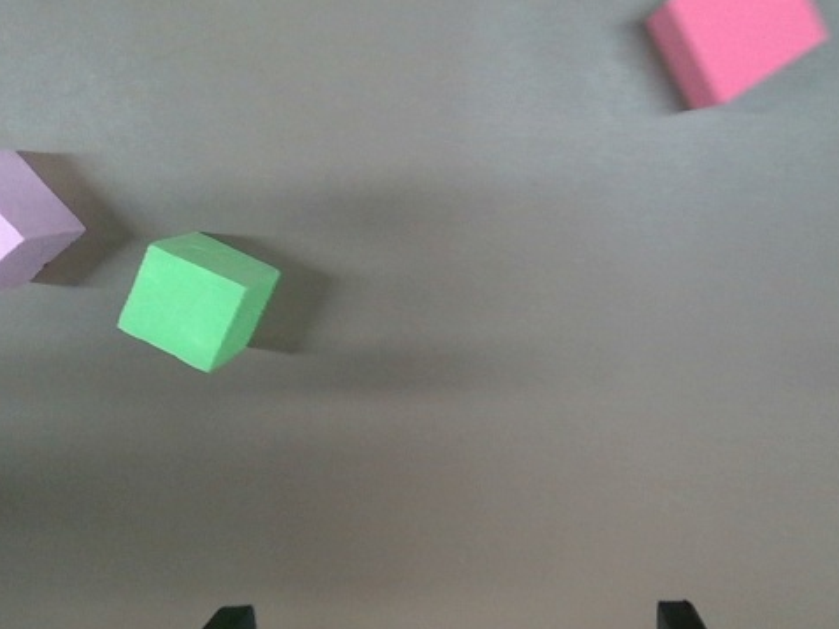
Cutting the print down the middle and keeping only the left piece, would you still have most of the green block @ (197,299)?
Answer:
Yes
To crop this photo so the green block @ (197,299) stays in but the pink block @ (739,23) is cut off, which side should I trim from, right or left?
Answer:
Right
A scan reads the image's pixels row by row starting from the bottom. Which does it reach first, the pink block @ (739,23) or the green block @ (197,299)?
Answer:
The green block
